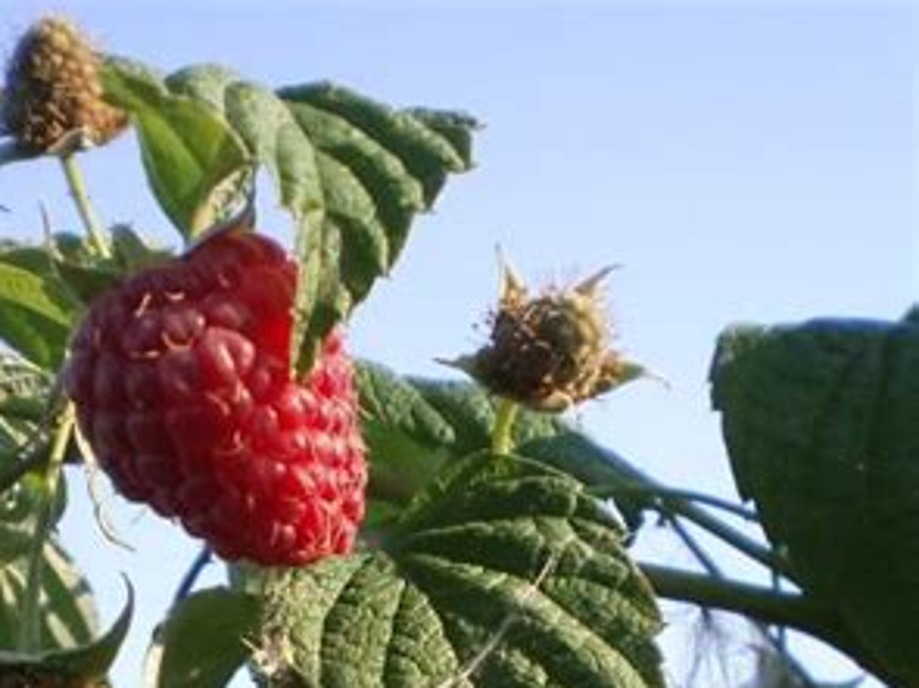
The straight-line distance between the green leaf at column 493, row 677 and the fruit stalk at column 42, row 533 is 2.1 inches.
